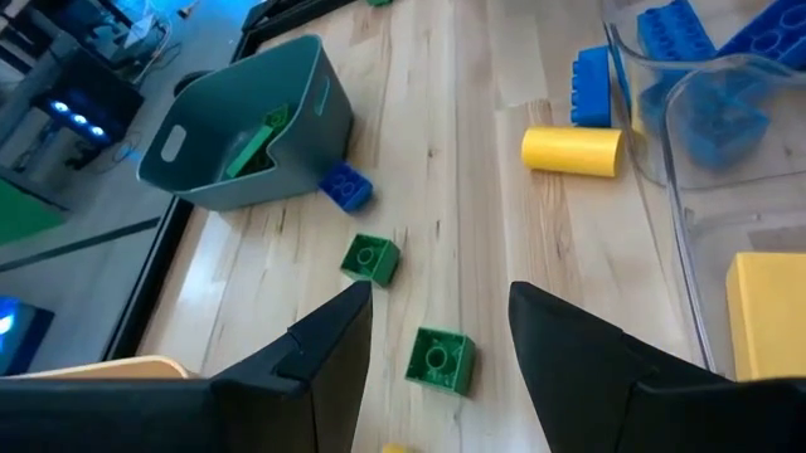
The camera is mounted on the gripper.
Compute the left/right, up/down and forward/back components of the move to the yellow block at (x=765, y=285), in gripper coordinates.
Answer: Right 14.9 cm, then down 2.9 cm, then forward 6.4 cm.
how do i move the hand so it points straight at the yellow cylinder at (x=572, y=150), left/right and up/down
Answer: Right 9.8 cm, then up 1.3 cm.
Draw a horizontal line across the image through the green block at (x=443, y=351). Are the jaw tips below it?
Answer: No.
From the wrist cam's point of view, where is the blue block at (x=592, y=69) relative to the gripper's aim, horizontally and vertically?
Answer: Right 12.0 cm, then up 6.4 cm.
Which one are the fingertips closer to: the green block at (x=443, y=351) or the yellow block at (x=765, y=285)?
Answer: The green block.
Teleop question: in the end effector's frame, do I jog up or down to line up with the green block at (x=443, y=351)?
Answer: Down.
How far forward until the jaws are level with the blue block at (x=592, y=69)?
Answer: Approx. 21.0 cm.
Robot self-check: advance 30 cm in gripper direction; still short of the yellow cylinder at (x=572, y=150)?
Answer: No.
